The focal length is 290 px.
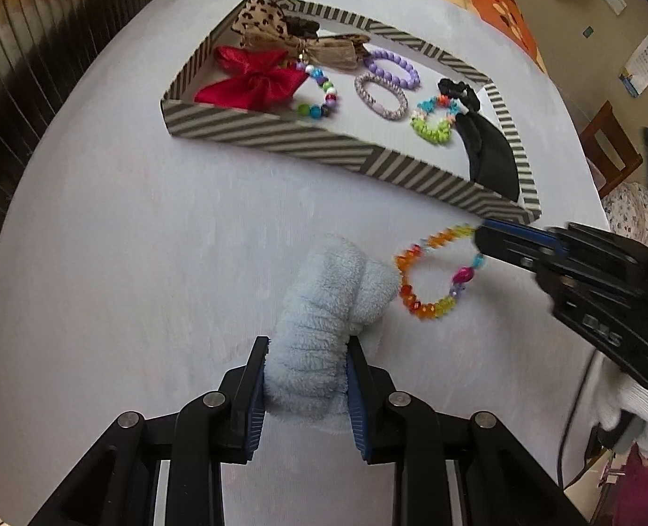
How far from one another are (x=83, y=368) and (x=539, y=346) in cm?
37.7

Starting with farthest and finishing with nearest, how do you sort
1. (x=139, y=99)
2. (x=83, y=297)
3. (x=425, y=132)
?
(x=425, y=132), (x=139, y=99), (x=83, y=297)

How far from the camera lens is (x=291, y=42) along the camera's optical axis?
0.215 metres

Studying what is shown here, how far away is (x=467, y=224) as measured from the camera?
23.0 centimetres

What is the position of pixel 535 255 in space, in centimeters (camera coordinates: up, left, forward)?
(0.5, -11.6, 12.6)

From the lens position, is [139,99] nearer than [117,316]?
No

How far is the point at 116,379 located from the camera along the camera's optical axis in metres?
0.125

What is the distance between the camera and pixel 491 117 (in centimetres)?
29.2

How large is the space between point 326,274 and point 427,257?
0.129 m

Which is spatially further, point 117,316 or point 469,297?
point 469,297

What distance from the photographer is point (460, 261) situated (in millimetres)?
214

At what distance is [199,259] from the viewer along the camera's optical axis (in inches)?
6.31

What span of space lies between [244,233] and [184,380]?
0.312ft

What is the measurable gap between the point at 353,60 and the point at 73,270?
300mm

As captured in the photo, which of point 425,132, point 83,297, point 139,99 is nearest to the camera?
point 83,297

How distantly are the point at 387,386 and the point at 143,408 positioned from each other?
136 millimetres

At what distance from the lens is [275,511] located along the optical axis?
0.127 meters

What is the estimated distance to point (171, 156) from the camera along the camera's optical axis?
0.173m

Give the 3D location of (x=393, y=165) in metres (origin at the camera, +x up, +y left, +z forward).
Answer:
(0.069, -0.050, 0.192)

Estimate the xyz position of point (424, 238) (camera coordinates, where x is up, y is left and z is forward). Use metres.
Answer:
(0.019, -0.076, 0.209)

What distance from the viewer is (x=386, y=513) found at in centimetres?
14.2

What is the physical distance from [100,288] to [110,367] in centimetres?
4.9

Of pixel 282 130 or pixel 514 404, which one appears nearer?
pixel 282 130
